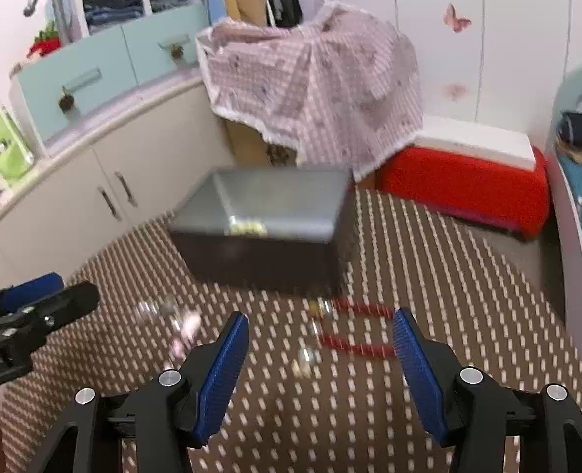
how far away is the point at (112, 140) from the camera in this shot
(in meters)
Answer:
0.760 m
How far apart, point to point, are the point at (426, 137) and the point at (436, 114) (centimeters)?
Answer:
29.5 cm
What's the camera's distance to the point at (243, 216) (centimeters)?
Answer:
23.2 cm
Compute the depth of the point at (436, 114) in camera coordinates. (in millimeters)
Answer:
1290 mm
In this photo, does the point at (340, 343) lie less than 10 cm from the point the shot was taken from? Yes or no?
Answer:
no
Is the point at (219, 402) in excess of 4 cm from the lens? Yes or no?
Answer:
yes
